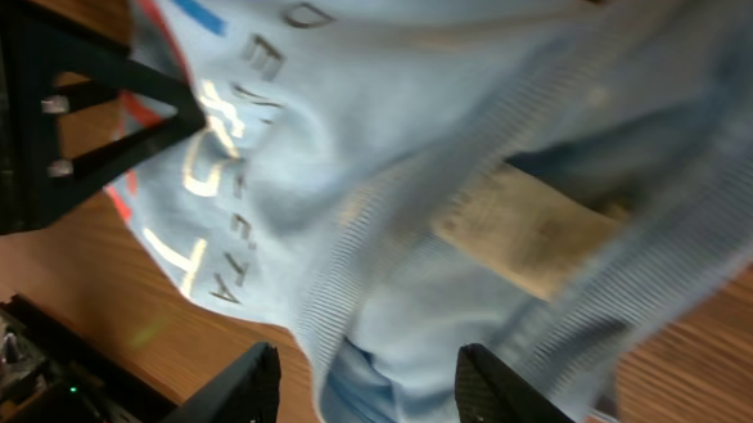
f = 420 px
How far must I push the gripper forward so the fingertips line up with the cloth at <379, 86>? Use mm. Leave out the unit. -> 52
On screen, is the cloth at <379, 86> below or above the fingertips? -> above
